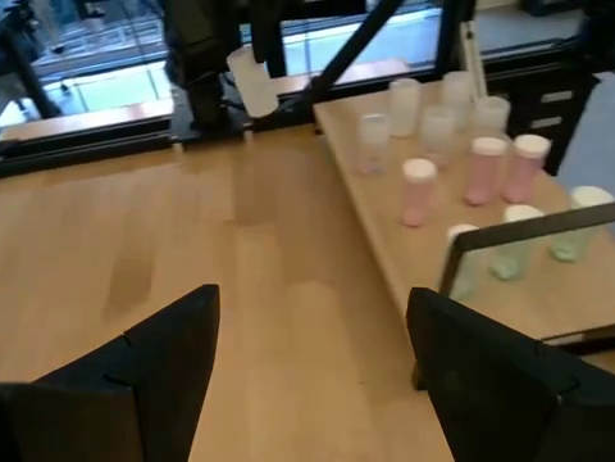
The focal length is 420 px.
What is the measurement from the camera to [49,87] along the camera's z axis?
2609mm

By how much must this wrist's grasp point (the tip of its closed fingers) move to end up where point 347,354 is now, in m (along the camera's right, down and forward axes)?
(0.032, 0.087, 0.251)

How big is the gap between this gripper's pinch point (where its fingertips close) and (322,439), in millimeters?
244

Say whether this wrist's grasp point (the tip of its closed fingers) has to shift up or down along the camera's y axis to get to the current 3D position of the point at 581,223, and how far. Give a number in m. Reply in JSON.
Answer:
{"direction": "up", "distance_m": 0.023}

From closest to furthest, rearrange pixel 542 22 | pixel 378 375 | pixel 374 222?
pixel 378 375 → pixel 374 222 → pixel 542 22

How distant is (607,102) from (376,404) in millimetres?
2565

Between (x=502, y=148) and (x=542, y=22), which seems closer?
(x=502, y=148)

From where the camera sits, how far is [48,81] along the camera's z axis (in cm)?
260.8

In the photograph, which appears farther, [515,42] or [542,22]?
[542,22]

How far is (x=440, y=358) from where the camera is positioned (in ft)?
0.296

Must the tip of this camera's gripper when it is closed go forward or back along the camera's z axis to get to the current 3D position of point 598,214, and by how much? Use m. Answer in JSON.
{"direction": "forward", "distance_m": 0.100}

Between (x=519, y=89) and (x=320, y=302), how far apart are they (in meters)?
0.511

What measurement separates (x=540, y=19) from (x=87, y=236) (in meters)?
3.531

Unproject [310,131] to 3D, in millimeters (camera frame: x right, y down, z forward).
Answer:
(3, -150, 630)

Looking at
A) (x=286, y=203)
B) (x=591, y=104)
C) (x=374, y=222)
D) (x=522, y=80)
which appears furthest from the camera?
(x=591, y=104)

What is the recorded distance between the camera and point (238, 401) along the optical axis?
0.337 meters

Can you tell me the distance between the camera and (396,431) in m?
0.313

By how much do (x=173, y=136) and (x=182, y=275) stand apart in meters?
0.262

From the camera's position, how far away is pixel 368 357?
0.358 m

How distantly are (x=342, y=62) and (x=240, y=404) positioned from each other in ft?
1.570

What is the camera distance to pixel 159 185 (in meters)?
0.563

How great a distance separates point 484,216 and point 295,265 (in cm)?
19.1

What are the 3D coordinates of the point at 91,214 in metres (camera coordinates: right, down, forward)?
(-0.285, -0.021, 0.526)

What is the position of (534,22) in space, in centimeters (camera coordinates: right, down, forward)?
(160.1, -147.4, 304.5)

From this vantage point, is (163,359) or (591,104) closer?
(163,359)

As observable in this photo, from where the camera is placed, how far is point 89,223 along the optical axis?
1.686ft

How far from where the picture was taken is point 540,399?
6.2cm
